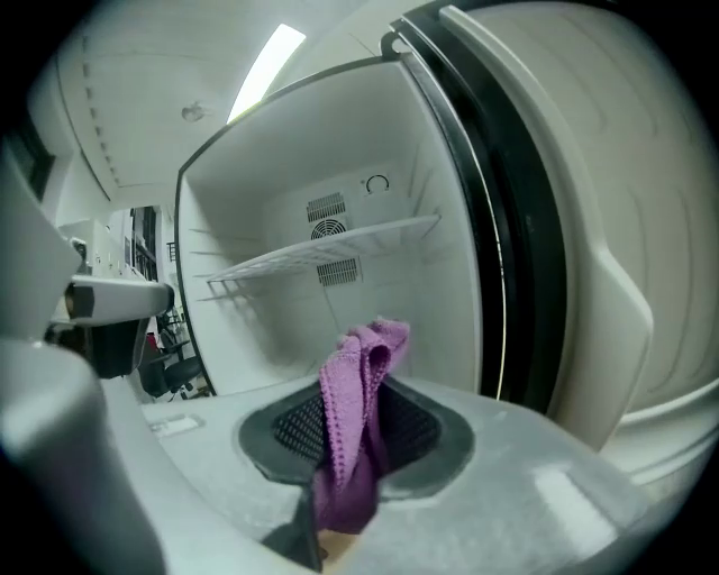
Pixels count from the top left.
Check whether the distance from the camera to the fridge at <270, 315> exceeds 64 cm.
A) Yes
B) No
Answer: B) No
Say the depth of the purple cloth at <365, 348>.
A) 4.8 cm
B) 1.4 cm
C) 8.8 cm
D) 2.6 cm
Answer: C) 8.8 cm
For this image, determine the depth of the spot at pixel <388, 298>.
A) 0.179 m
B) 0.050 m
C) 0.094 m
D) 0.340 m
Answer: D) 0.340 m
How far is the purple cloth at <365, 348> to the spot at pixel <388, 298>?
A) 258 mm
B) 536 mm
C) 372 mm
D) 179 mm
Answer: A) 258 mm
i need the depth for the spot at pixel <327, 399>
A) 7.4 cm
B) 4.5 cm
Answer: A) 7.4 cm
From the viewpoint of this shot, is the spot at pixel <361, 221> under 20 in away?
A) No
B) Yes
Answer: B) Yes
